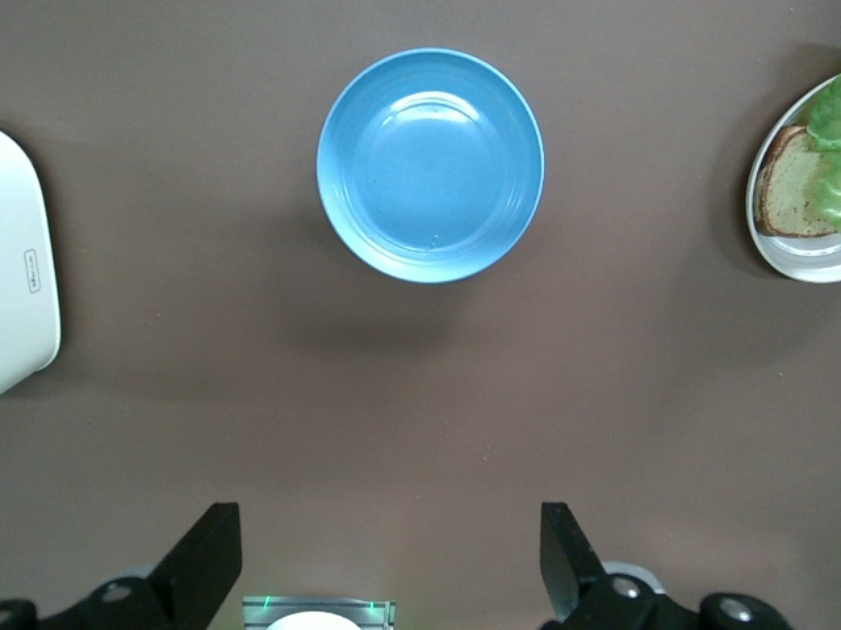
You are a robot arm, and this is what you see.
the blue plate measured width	20 cm.
